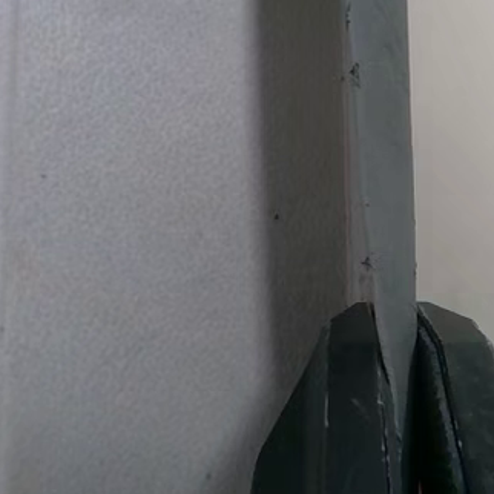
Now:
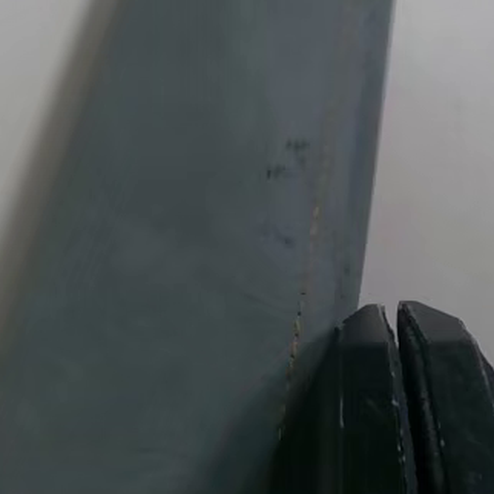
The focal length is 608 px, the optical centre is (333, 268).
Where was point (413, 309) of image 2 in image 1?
on the gripper
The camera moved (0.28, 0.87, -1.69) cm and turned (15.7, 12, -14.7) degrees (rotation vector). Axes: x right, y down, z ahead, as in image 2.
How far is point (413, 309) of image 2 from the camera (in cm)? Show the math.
Match in image 1: it moves with the camera, so can't triangulate
Estimated depth ≈ 9.4 cm
